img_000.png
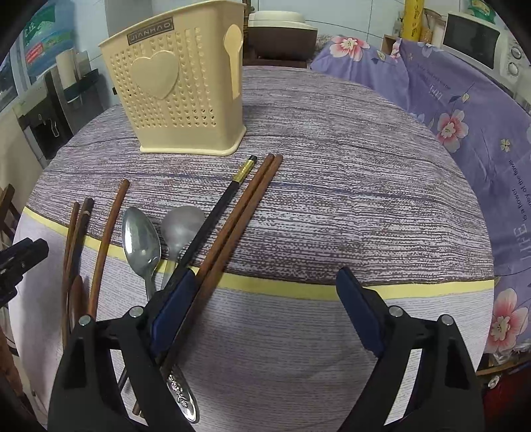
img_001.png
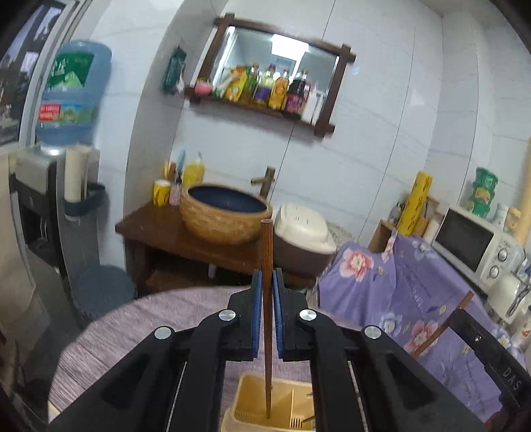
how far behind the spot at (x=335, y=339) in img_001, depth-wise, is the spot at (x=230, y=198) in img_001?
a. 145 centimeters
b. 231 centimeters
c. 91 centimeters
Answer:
c
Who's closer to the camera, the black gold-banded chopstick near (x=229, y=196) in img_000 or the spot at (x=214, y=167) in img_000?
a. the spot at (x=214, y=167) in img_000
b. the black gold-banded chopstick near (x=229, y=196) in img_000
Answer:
b
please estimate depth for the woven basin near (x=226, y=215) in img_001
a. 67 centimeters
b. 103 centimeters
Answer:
a
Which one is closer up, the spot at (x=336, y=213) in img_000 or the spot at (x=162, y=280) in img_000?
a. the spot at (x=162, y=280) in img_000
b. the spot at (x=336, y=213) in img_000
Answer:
a
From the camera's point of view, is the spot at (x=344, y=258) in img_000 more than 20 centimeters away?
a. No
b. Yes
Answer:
a
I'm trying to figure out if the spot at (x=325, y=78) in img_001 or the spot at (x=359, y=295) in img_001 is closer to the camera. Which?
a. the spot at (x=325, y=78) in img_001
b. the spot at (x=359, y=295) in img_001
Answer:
b
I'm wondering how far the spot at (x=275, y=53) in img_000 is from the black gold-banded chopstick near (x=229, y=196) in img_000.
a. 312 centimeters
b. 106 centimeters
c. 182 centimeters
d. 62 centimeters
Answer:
d
